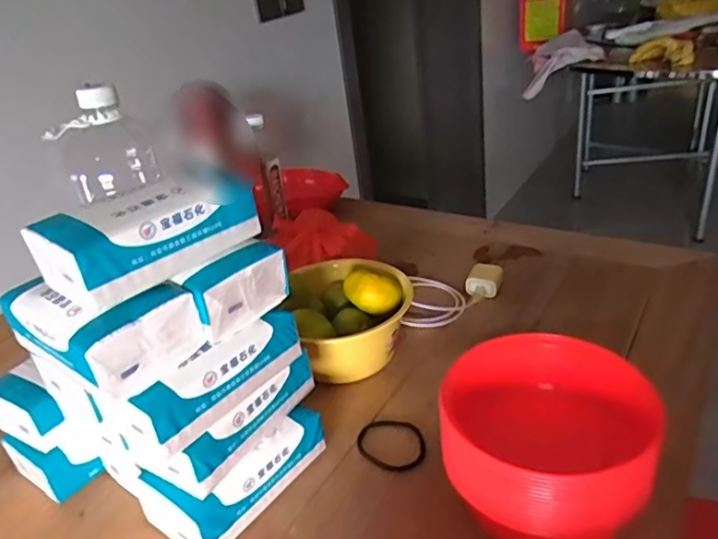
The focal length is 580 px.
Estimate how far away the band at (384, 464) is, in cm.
60.2
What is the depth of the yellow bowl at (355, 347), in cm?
71.6
